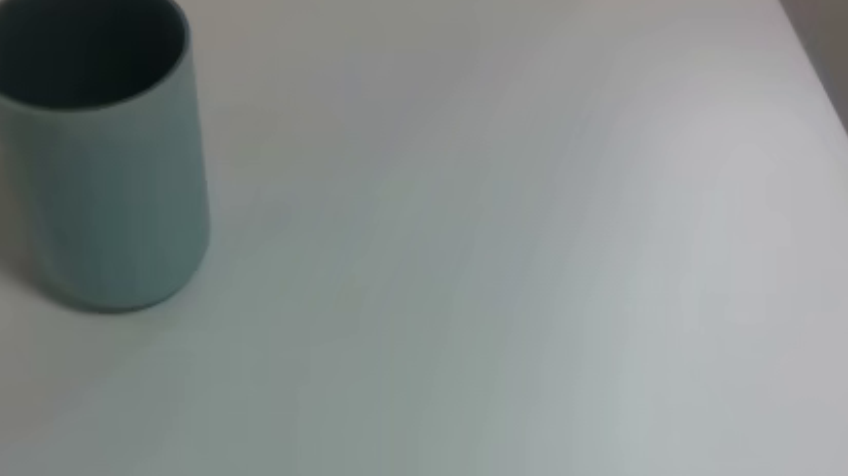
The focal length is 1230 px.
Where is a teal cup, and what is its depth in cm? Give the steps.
Position in the image: (95, 138)
Endpoints: (9, 172), (198, 111)
Span in pixels = √((198 - 9)² + (172 - 111)²) = 199 px
Physical span ≈ 6.4 cm
Depth = focal length · physical span / span in pixels = 1230 · 6.4 / 199 = 39.6 cm
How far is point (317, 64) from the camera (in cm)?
54.5
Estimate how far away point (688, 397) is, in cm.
43.0
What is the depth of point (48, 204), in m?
0.406
